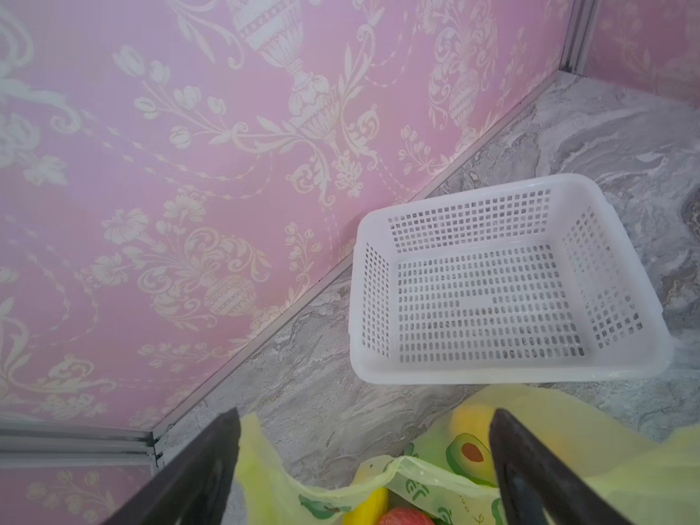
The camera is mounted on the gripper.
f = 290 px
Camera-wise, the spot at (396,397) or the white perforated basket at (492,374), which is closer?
The white perforated basket at (492,374)
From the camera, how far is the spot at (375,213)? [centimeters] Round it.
50 cm
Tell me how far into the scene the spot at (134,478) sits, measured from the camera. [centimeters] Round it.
56 cm
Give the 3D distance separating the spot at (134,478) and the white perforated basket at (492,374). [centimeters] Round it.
65 cm
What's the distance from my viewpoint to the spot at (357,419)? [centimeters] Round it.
46 cm
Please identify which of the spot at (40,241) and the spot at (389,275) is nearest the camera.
The spot at (40,241)
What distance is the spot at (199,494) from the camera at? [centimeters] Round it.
8 cm
